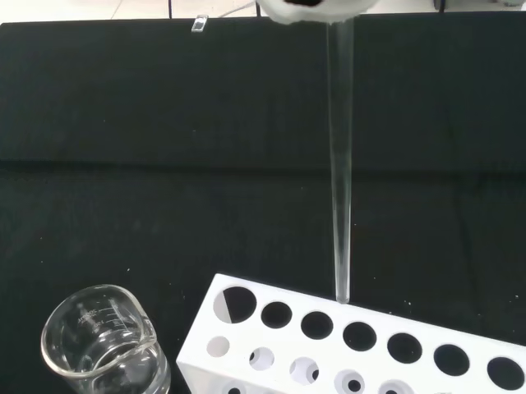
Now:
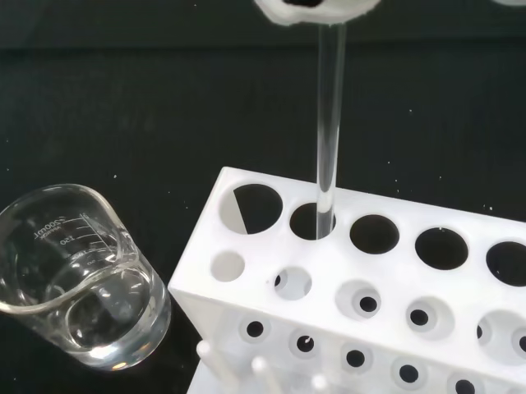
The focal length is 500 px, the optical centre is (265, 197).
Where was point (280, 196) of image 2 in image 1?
[255, 296]
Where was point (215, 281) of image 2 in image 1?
[210, 356]
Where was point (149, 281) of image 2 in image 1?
[157, 355]
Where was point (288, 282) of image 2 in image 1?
[260, 358]
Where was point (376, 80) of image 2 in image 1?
[331, 199]
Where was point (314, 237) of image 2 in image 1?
[278, 326]
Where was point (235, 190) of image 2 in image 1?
[224, 291]
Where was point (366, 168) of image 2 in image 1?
[321, 269]
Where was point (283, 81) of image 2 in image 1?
[261, 197]
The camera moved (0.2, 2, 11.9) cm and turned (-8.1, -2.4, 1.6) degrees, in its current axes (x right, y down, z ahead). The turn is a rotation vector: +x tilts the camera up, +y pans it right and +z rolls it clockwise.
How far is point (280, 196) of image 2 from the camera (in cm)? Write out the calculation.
In image 1: (255, 296)
Lens distortion: small
Without the rotation = (255, 296) rotated by (8.1, 2.4, -1.6) degrees = (278, 224)
Disparity in y = 224 - 196 = 28 px
Pixels from centre = 224 - 197 = 27 px
Depth = (focal length * move down - pixels from centre * move ahead) / disparity = (500 * 2 - 27 * 11.9) / 28 = (1000 - 321.3) / 28 = 678.7 / 28 = 24.2 cm
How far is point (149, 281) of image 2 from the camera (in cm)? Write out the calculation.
In image 1: (157, 355)
Lens distortion: small
Without the rotation = (157, 355) rotated by (8.1, 2.4, -1.6) degrees = (185, 282)
Disparity in x = 185 - 149 = 36 px
Pixels from centre = 185 - 265 = -80 px
Depth = (focal length * move right - pixels from centre * move ahead) / disparity = (500 * 0.2 - (-80) * 11.9) / 36 = (100 - (-952)) / 36 = 1052 / 36 = 29.2 cm
